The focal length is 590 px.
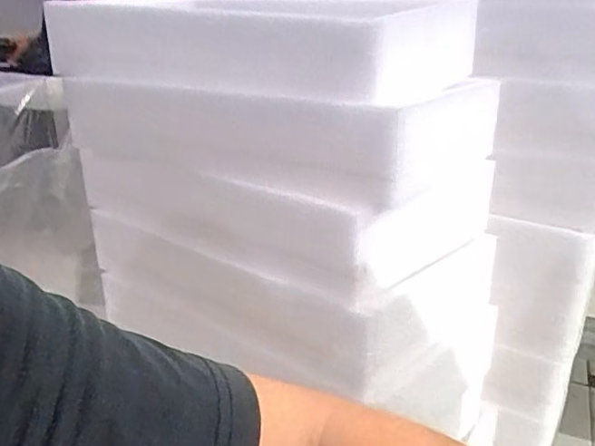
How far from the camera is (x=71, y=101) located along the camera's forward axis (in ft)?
2.759

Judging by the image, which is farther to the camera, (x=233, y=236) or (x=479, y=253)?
(x=479, y=253)

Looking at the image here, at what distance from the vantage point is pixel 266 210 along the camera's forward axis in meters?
0.683

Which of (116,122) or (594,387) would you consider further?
(594,387)

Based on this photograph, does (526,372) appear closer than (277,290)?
No

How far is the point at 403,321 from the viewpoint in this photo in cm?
66.1

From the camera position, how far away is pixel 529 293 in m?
0.910

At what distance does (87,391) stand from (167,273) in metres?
0.617

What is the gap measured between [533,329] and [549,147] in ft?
0.938

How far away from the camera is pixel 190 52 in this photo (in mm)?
716

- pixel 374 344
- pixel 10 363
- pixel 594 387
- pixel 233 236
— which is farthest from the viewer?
pixel 594 387

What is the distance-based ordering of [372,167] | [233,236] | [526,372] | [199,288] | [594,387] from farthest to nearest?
[594,387] → [526,372] → [199,288] → [233,236] → [372,167]

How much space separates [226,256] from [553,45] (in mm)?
502

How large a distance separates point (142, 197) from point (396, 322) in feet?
1.328

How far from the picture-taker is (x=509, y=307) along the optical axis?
0.912 m

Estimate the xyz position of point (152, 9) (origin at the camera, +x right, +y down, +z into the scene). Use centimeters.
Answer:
(-18.5, -27.4, 75.9)

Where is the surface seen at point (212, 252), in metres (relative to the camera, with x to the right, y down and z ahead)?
(-0.108, 0.038, 0.755)

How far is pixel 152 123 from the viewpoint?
2.480 ft

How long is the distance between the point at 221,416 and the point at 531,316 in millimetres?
769

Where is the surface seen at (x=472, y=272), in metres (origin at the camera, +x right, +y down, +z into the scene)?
(0.250, 0.071, 0.850)

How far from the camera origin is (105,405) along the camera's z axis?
23.4 centimetres

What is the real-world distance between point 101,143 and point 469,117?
503 millimetres

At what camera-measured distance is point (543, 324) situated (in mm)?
915
